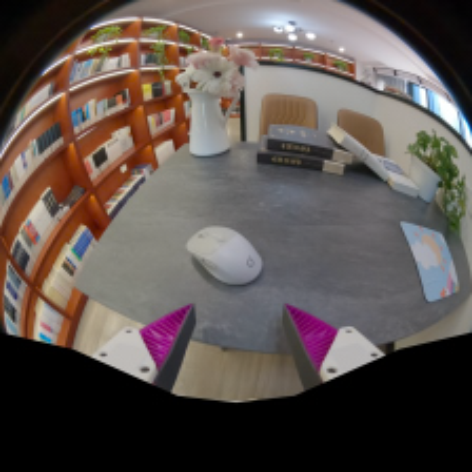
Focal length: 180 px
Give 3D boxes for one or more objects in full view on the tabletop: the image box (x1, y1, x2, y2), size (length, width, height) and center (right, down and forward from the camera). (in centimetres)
white computer mouse: [185, 225, 263, 284]; [9.7, 5.8, 4.0]; [-1.7, 2.5, 23.6] cm

